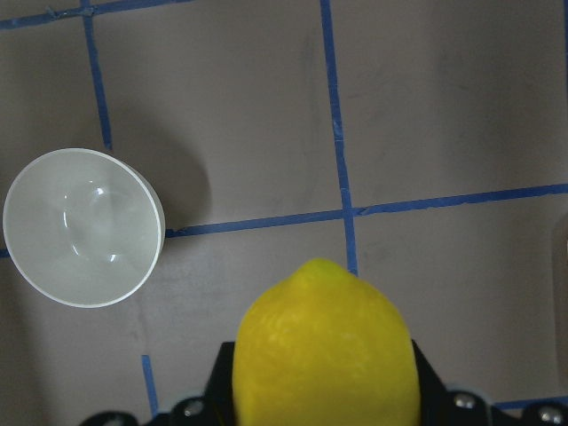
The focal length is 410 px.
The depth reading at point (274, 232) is 44.5 cm.
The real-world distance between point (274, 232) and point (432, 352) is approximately 22.3 cm.
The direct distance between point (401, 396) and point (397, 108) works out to 35.6 cm.
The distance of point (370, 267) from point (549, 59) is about 27.8 cm.
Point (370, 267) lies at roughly 44.7 cm from the camera.
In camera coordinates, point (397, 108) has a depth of 42.2 cm.
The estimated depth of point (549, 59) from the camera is 41.0 cm.
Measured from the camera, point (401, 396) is 11.2 cm away.
